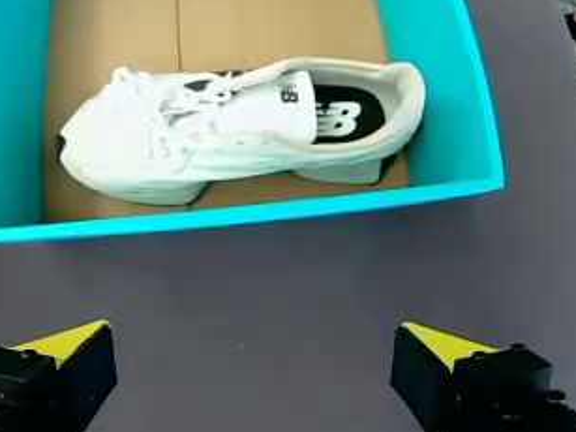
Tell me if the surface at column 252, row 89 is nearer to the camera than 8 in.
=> No
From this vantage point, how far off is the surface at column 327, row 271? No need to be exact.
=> 14 in
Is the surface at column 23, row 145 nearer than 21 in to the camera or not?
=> Yes
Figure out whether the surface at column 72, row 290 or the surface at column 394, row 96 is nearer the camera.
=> The surface at column 394, row 96
